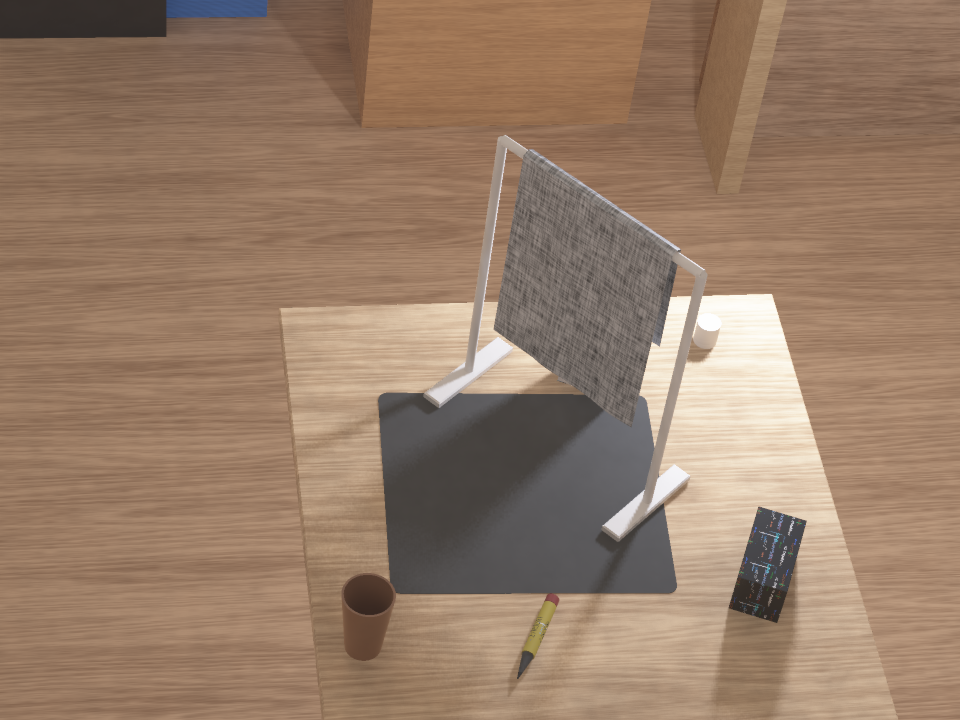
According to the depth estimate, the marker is 3.15 m from the camera.
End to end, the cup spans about 0.12 m.
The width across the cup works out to 0.06 m.
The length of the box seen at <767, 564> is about 0.14 m.
